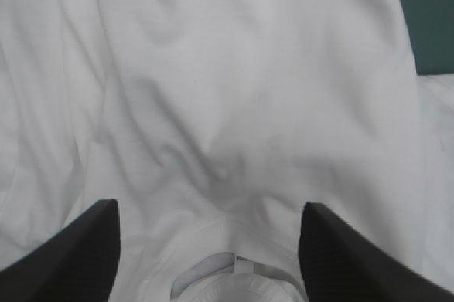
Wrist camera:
hmm, the collar near (230, 270)... left of my hand or right? Answer in JSON. -> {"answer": "right"}
After a 0.063 m push forward along its pointing axis, is the end effector still shy of the collar near (230, 270)? Answer in JSON. -> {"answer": true}
